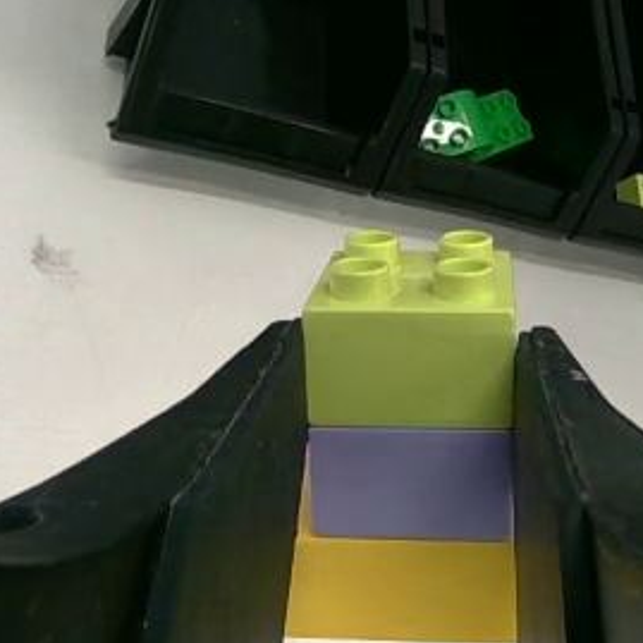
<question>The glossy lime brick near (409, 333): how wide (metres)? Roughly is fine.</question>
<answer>Something like 0.03 metres.</answer>
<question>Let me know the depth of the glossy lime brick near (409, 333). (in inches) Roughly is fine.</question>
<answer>Close to 5 inches.</answer>
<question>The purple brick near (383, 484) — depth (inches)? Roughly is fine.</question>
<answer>6 inches.</answer>
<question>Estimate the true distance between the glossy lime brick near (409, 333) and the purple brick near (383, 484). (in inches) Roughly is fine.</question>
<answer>It comes to 1 inch.</answer>
